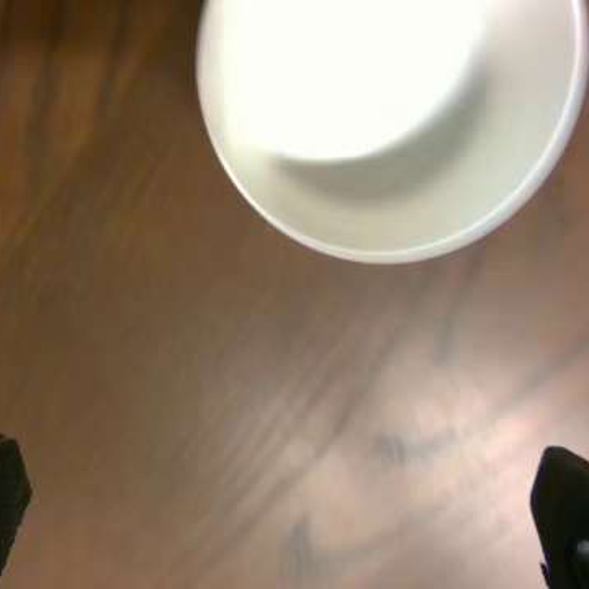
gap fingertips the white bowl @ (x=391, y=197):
0.146 meters
